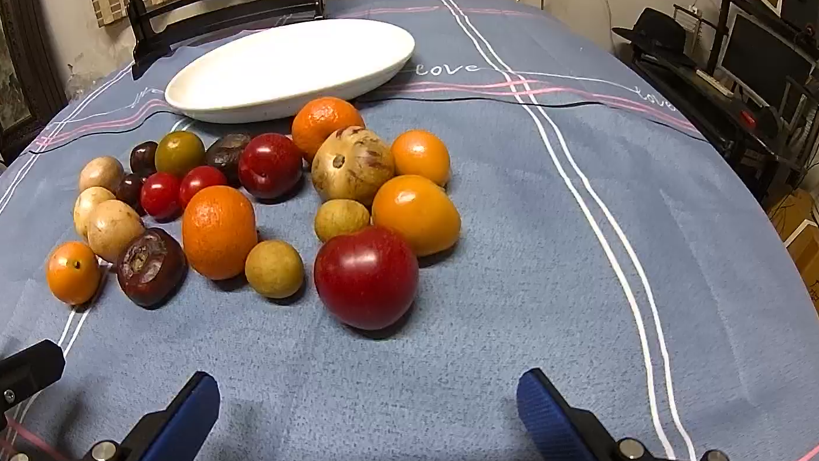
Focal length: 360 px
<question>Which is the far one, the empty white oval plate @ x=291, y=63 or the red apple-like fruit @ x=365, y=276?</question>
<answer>In terms of distance to the camera, between the empty white oval plate @ x=291, y=63 and the red apple-like fruit @ x=365, y=276 the larger belongs to the empty white oval plate.</answer>
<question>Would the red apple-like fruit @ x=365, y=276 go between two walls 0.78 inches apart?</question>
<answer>no</answer>
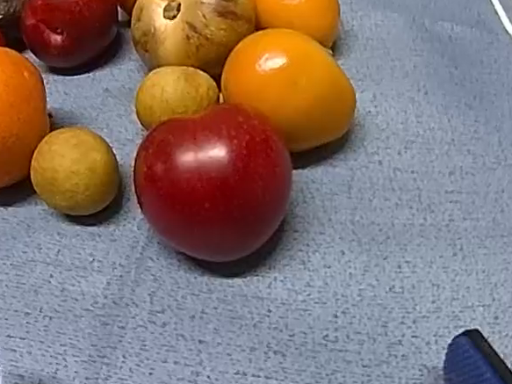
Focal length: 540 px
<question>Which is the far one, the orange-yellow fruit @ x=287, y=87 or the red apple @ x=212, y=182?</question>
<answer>In terms of distance to the camera, between the orange-yellow fruit @ x=287, y=87 and the red apple @ x=212, y=182 the larger belongs to the orange-yellow fruit.</answer>
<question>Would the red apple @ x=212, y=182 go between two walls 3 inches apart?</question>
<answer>yes</answer>
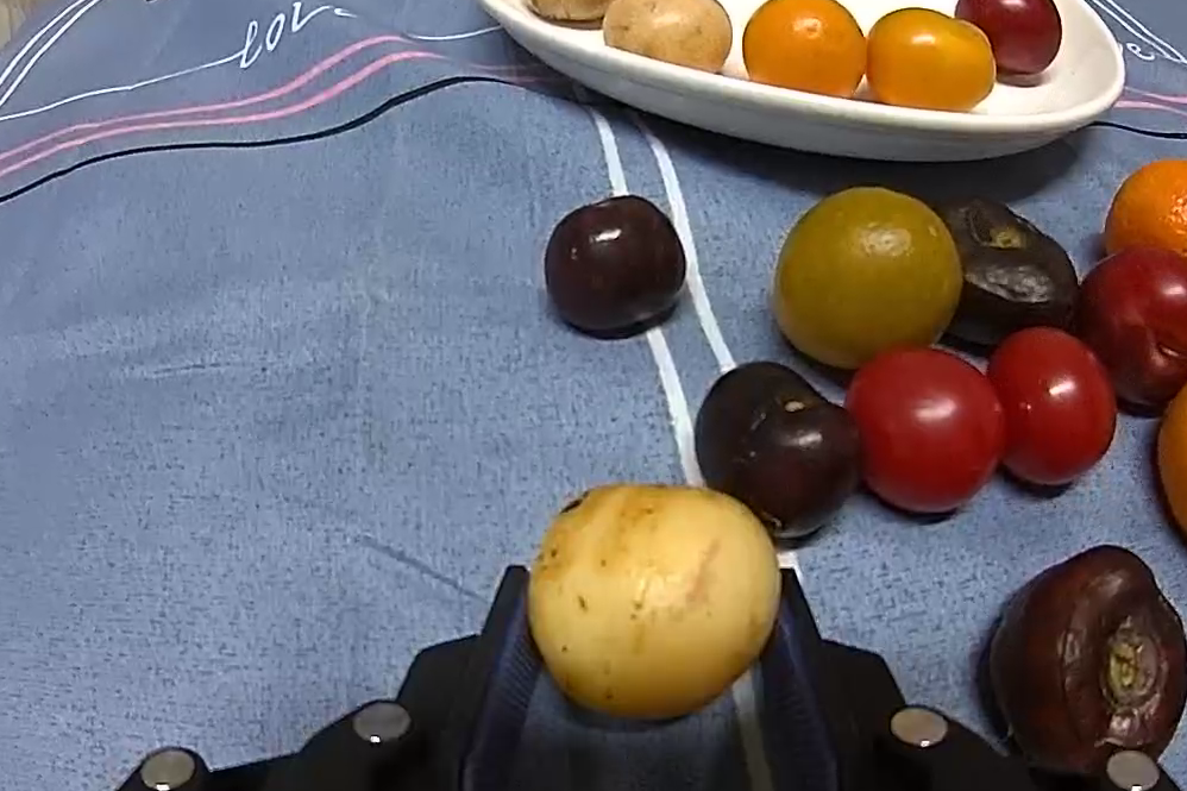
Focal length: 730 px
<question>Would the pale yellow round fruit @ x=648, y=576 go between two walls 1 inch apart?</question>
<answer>no</answer>
